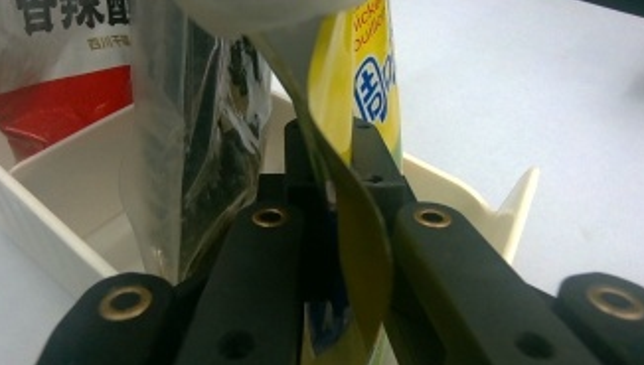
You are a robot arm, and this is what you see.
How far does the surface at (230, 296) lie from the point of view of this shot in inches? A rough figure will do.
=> 2 inches.
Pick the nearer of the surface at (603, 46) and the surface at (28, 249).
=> The surface at (28, 249).
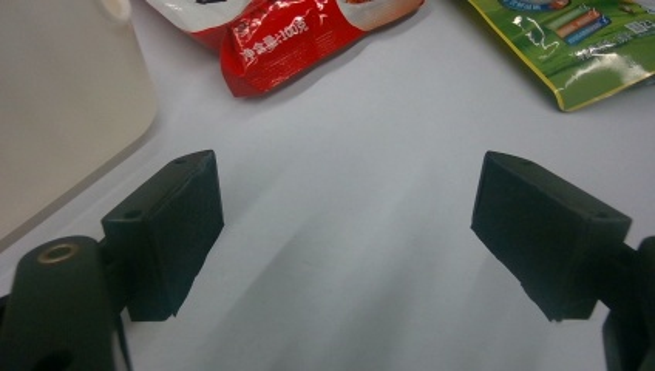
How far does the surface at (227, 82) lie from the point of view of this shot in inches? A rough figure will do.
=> 6 inches.
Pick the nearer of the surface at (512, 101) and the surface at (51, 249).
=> The surface at (51, 249).
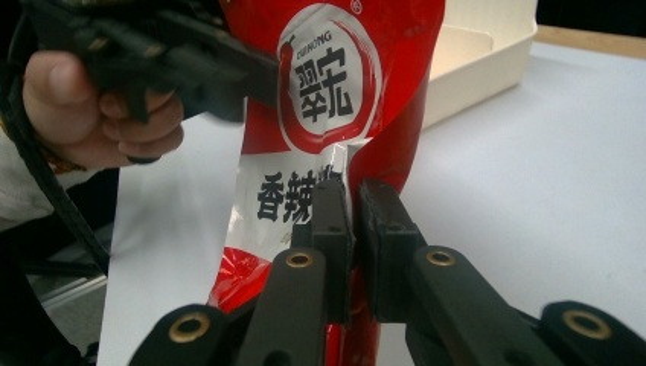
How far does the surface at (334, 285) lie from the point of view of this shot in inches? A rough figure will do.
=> 3 inches.
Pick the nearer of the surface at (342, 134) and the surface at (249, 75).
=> The surface at (342, 134).
